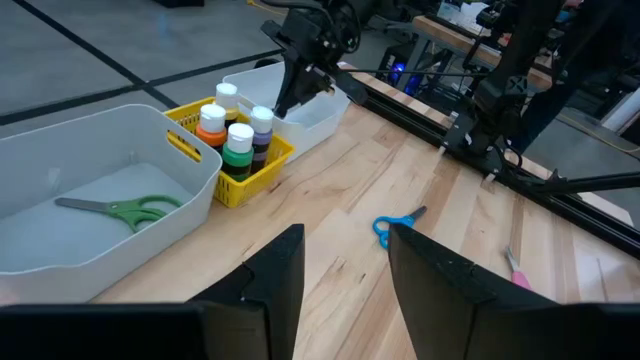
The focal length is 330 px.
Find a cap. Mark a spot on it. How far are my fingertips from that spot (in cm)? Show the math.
Where the fingertips would meet: pixel (352, 239), depth ≈ 11.0 cm
Cap: pixel (241, 131), depth ≈ 34.6 cm
Ahead = object depth − fingertip depth = 34.6 − 11.0 = 23.6 cm
Right of the fingertips ≈ -9.6 cm
Down from the fingertips ≈ -7.4 cm
Straight-line distance = √(ahead² + right² + down²) = √(23.6² + (-9.6)² + (-7.4)²) = 26.5 cm
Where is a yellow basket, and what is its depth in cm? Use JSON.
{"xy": [234, 191], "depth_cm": 36.3}
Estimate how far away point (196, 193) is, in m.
0.383
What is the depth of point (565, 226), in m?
0.592
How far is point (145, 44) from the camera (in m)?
2.455
